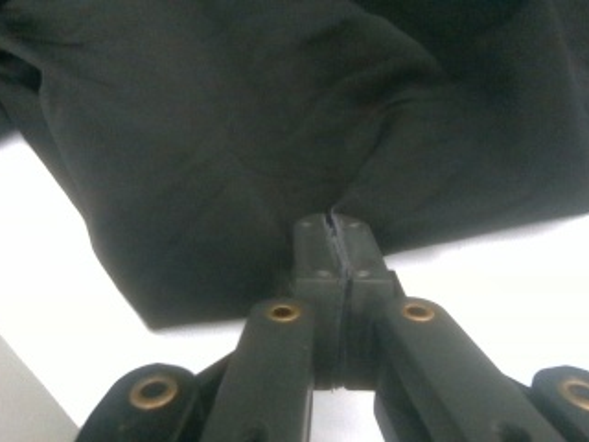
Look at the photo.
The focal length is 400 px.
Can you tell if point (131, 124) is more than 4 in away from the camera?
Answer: yes
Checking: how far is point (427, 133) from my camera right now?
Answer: The depth of point (427, 133) is 5.2 in.
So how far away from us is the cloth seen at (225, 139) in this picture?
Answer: The camera depth at the cloth seen at (225, 139) is 5.1 in.
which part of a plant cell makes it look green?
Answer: the chloroplasts
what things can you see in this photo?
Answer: dark cloth, white surface, gripper fingers
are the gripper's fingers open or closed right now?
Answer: closed, or very nearly
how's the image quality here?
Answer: soft and grainy, with blown-out bright areas
